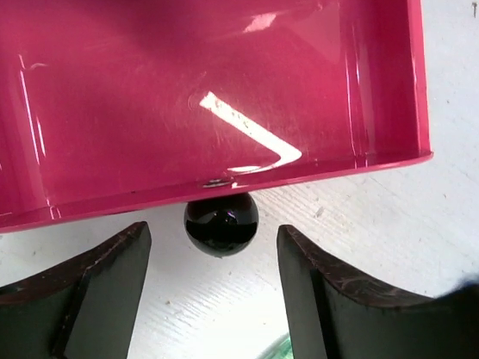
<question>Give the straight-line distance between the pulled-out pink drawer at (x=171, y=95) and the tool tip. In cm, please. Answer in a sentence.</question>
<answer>The Euclidean distance from the gripper fingertips to the pulled-out pink drawer at (x=171, y=95) is 10.3 centimeters.</answer>
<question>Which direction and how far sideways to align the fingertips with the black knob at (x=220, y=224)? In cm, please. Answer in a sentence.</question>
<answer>The side offset from the fingertips to the black knob at (x=220, y=224) works out to 0.4 centimeters to the right.</answer>
